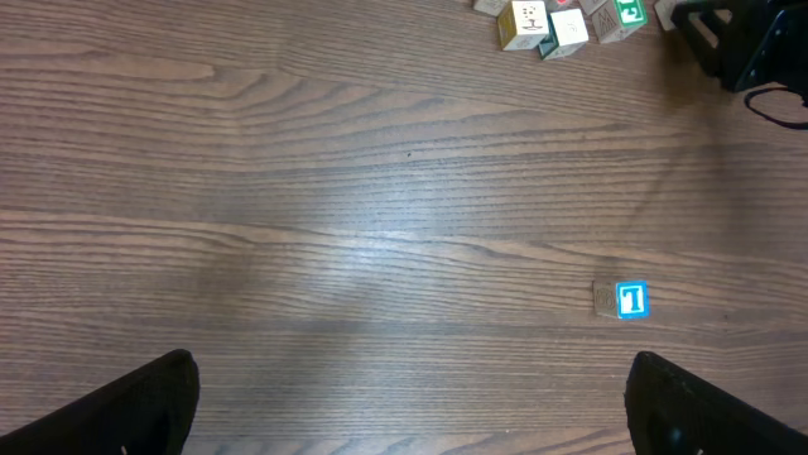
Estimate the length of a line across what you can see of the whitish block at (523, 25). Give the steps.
Physical span ~ 4.2 cm
Edge pixels: (499, 25), (548, 25)
Span in pixels = 548 - 499 = 49 px
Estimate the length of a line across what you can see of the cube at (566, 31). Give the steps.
Physical span ~ 3.5 cm
Edge pixels: (545, 37), (585, 27)
Span in pixels = sqrt((585 - 545)**2 + (37 - 27)**2) = 41 px
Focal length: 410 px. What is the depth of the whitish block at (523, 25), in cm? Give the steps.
Distance = focal length * physical span / span in pixels = 410 * 4.2 / 49 = 35.1 cm
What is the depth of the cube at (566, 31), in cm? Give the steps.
Distance = focal length * physical span / span in pixels = 410 * 3.5 / 41 = 35.0 cm
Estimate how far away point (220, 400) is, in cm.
30.1
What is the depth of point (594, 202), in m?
0.379
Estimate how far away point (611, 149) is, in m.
0.387
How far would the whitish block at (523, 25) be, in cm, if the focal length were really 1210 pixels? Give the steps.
Distance = focal length * physical span / span in pixels = 1210 * 4.2 / 49 = 103.7 cm
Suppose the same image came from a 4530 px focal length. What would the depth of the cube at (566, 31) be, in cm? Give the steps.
Distance = focal length * physical span / span in pixels = 4530 * 3.5 / 41 = 386.7 cm
